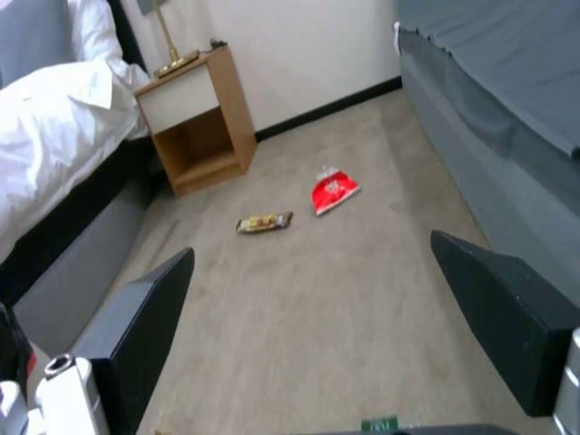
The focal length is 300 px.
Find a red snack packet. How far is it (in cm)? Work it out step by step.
Pixel: (335, 186)
Endpoints: (312, 201), (348, 176)
Apparent size = sqrt((348 - 312)^2 + (201 - 176)^2) = 44 px
Real size: about 14.3 cm
Distance = focal length * real size / apparent size = 300 * 14.3 / 44 = 97.5 cm
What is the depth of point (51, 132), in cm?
98.0
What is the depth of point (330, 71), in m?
1.541
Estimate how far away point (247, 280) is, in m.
0.875
